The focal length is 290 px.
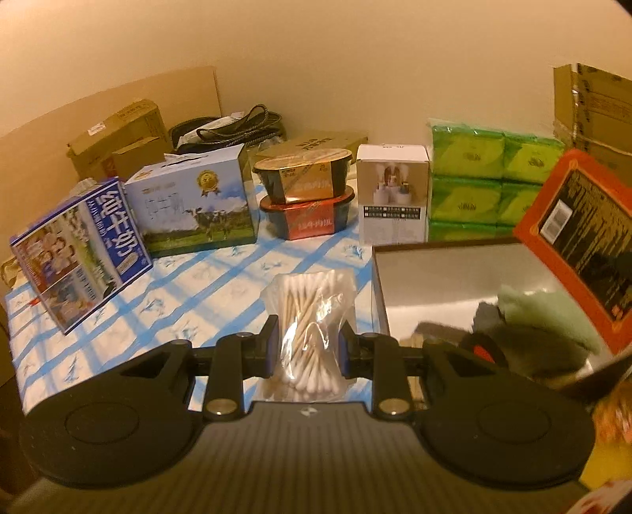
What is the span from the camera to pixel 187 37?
47.96 inches

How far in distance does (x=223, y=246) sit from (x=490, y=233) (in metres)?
0.562

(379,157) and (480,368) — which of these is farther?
(379,157)

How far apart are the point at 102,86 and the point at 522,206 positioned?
1.601m

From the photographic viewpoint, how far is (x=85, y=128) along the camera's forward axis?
0.927 meters

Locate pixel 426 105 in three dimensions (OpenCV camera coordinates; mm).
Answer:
(444, -541, 952)

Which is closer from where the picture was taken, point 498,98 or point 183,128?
point 498,98

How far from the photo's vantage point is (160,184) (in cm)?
56.7

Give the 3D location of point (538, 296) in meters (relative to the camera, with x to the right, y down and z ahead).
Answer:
(0.349, 0.071, 0.342)

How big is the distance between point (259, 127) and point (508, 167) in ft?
3.424

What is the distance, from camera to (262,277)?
1.802 feet

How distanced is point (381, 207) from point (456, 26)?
810 mm

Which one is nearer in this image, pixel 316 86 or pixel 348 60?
pixel 348 60

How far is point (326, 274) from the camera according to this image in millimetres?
162

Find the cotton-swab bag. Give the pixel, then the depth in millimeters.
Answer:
(312,316), 147 millimeters

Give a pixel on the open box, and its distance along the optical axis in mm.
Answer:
[454, 277], 402 mm

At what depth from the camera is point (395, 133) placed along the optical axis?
1083 mm

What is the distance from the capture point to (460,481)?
0.116ft

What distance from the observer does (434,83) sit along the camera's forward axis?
885 millimetres
